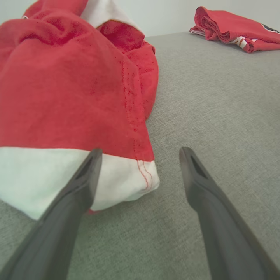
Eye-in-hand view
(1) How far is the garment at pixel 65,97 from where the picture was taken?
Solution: About 0.111 m
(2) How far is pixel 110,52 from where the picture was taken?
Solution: About 0.152 m
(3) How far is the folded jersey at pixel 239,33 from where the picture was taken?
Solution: About 0.365 m
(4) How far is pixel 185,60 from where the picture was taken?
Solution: About 0.308 m
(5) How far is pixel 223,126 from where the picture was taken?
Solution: About 0.198 m
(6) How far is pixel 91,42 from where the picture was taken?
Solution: About 0.130 m
